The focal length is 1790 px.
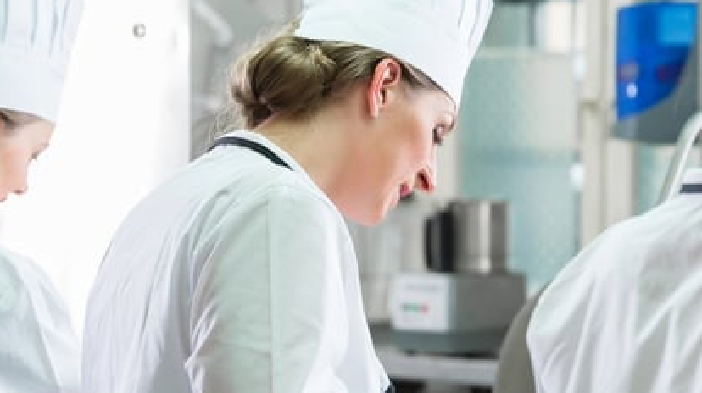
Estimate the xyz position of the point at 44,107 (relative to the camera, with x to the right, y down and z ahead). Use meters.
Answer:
(-0.39, -0.11, 2.31)

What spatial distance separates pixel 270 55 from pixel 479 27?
0.26m

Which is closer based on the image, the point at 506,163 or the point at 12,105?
the point at 12,105

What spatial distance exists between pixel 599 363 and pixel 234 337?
302mm

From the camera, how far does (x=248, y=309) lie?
4.90 ft

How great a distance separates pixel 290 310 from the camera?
1.50 meters

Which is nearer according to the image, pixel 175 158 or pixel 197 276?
pixel 197 276

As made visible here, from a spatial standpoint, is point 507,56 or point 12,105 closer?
point 12,105

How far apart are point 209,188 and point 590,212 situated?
3.91 metres

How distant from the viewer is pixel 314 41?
172cm

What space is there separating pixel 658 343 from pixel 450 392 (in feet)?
12.0

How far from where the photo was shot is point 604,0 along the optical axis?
5.40 metres

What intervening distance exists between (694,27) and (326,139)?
11.0 ft

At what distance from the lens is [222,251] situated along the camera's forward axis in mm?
1526

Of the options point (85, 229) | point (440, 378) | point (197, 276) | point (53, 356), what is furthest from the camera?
point (440, 378)

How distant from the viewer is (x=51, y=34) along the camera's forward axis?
7.79ft

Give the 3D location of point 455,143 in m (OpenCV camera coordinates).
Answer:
(0.33, -0.17, 5.66)

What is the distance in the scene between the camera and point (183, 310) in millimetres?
1561

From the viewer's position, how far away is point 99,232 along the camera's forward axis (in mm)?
3097

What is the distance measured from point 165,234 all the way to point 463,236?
332 cm

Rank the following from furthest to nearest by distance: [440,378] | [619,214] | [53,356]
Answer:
[619,214] > [440,378] > [53,356]

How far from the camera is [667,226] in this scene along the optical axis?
4.64 ft

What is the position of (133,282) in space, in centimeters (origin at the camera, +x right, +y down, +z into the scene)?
(-20, 8, 163)
